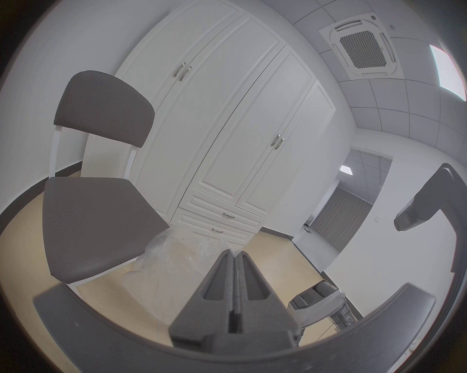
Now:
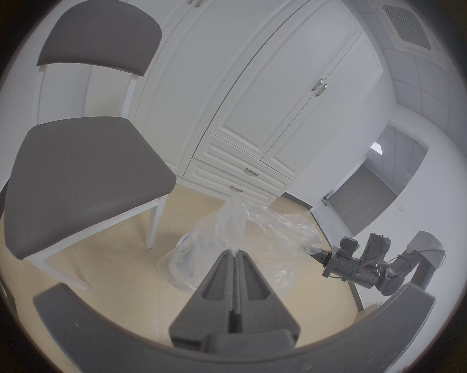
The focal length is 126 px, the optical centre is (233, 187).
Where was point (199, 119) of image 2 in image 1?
[183, 176]
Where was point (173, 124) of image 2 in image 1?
[162, 180]
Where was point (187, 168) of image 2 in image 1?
[174, 215]
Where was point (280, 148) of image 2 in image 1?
[250, 194]
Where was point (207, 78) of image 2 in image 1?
[189, 144]
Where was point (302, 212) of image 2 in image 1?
[284, 243]
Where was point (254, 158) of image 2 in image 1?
[230, 204]
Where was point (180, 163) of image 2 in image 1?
[167, 211]
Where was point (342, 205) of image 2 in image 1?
[325, 229]
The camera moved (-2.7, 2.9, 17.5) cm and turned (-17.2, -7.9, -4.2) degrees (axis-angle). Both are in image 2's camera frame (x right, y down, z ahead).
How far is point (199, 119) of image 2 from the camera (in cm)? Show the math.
In image 1: (183, 176)
Lens distortion: too large to triangulate
Depth ≈ 60.7 cm
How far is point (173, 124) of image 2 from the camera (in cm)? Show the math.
In image 1: (162, 180)
Lens distortion: too large to triangulate
Depth ≈ 59.9 cm
